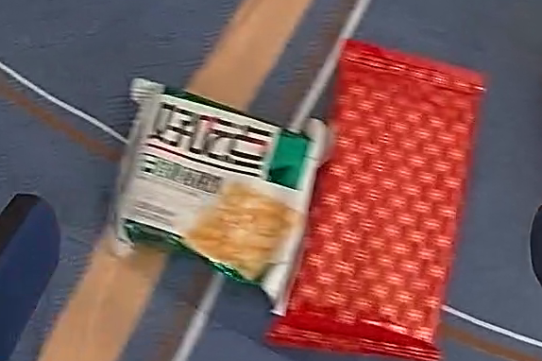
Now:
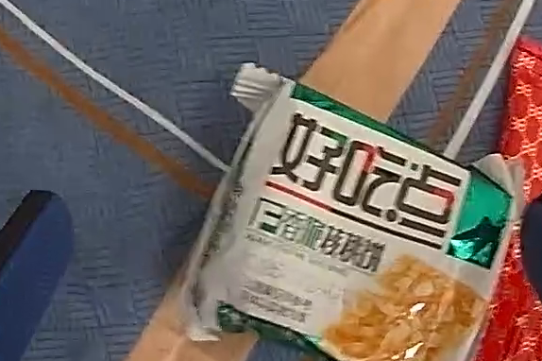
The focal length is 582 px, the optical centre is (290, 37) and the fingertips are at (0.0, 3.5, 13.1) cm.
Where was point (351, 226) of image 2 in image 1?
[200, 166]
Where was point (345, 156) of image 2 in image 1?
[194, 124]
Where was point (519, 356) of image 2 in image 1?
[352, 264]
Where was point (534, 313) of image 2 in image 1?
[362, 233]
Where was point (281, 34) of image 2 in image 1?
[172, 61]
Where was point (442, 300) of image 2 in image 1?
[266, 213]
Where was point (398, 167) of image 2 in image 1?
[229, 129]
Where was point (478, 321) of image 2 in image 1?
[296, 227]
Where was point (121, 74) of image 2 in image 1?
[73, 98]
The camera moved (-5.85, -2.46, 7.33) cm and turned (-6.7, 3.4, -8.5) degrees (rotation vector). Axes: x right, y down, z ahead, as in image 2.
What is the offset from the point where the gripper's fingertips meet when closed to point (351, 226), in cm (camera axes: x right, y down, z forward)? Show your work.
Same point in image 1: (200, 166)
Lens distortion: small
Corrected for the turn = (200, 166) rotated by (6.7, -3.4, 8.5) degrees = (153, 80)
Disparity in x = 153 − 351 = -198 px
Pixels from centre = 153 − 290 = -137 px
Depth = (focal length × move right − pixels from centre × move ahead) ÷ disparity = (582 × (-5.85) − (-137) × 7.33) ÷ (-198) = (-3404.7 − (-1004.21)) ÷ (-198) = -2400.49 ÷ (-198) = 12.1 cm
Right of the camera ≈ 1.3 cm
Down from the camera ≈ 4.1 cm
From the fingertips = (right, down, depth) − fingertips = (1.3, 4.1, 12.1) − (0.0, 3.5, 13.1) = (1.3, 0.6, -1.0) cm
Between the fingers? yes
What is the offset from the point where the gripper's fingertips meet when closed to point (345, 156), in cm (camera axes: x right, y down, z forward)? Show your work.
Same point in image 1: (194, 124)
Lens distortion: small
Corrected for the turn = (194, 124) rotated by (6.7, -3.4, 8.5) degrees = (152, 38)
Disparity in x = 152 − 345 = -193 px
Pixels from centre = 152 − 290 = -138 px
Depth = (focal length × move right − pixels from centre × move ahead) ÷ disparity = (582 × (-5.85) − (-138) × 7.33) ÷ (-193) = (-3404.7 − (-1011.54)) ÷ (-193) = -2393.16 ÷ (-193) = 12.4 cm
Right of the camera = (x − centre x) × depth ÷ focal length = (345 − 290) × 12.4 ÷ 582 = 1.2 cm
Down from the camera = (y − centre y) × depth ÷ focal length = (156 − 37) × 12.4 ÷ 582 = 2.5 cm
From the fingertips = (right, down, depth) − fingertips = (1.2, 2.5, 12.4) − (0.0, 3.5, 13.1) = (1.2, -1.0, -0.7) cm
Between the fingers? maybe
